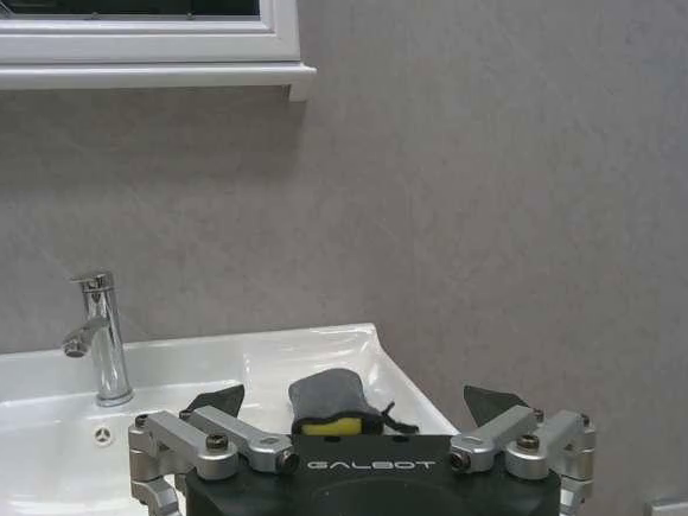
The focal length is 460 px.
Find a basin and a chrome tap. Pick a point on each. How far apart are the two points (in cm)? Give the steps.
Basin: at (44, 473), depth: about 60.6 cm
Chrome tap: at (104, 299), depth: about 63.8 cm
Gap across the image: about 24.0 cm
Depth gap = 63.8 - 60.6 = 3.2 cm
Total distance = sqrt(gap across the image^2 + depth gap^2) = sqrt(24.0^2 + 3.2^2) = 24.2 cm
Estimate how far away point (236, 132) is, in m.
0.719
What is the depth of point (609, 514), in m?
0.913
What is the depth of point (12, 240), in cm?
69.0
